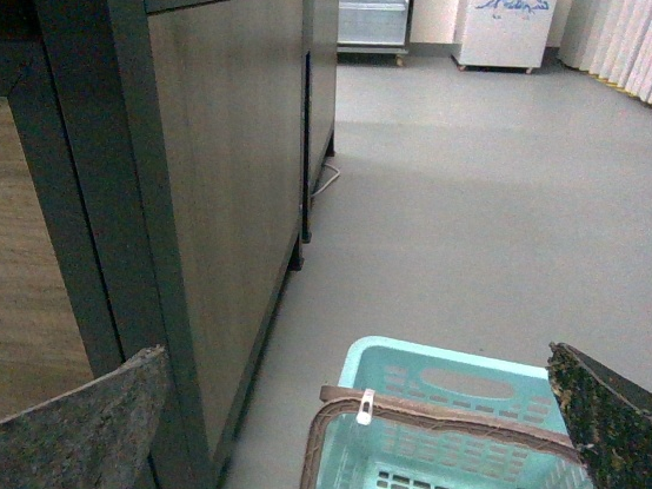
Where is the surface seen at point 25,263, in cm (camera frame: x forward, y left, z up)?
(33.3, 22.1, -1.4)

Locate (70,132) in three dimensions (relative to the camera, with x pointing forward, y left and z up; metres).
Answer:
(0.269, 0.150, 0.065)

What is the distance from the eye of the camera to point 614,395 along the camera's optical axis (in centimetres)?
8.0

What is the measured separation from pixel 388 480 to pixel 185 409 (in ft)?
1.148

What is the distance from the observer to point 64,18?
0.237 metres

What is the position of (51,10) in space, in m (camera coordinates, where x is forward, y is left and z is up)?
(0.236, 0.140, 0.119)

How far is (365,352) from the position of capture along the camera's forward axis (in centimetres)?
58.7

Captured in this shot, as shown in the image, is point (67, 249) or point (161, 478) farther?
point (161, 478)

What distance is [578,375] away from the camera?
8.9cm

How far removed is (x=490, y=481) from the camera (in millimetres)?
605

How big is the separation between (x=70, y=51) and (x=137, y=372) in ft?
0.752

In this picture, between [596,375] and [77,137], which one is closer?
[596,375]

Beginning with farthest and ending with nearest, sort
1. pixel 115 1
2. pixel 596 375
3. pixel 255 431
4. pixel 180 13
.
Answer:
pixel 255 431, pixel 180 13, pixel 115 1, pixel 596 375

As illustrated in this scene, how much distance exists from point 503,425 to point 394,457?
30.7 cm

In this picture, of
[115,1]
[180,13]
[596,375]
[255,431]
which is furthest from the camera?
[255,431]

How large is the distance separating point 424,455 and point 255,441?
230 millimetres

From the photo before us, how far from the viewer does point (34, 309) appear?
35.7cm

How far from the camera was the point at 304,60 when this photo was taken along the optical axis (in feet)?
3.074

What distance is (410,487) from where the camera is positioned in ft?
2.024

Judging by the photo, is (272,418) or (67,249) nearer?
(67,249)

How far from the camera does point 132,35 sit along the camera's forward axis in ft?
0.853

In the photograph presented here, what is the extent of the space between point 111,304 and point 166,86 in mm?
160

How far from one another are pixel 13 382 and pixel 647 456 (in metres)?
0.487
